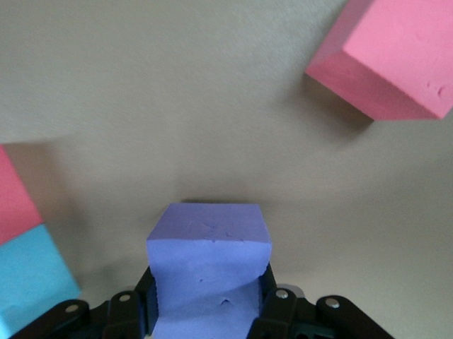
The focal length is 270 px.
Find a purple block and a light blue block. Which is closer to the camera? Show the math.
Purple block: pixel (209, 248), depth ~ 12.7 cm
Light blue block: pixel (37, 280), depth ~ 17.2 cm
Depths: 12.7 < 17.2
Answer: purple block
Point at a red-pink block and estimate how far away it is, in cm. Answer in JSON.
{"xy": [384, 56], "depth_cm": 12.3}
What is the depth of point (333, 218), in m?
0.198
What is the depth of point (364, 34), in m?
0.122
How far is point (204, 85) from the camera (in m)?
0.181
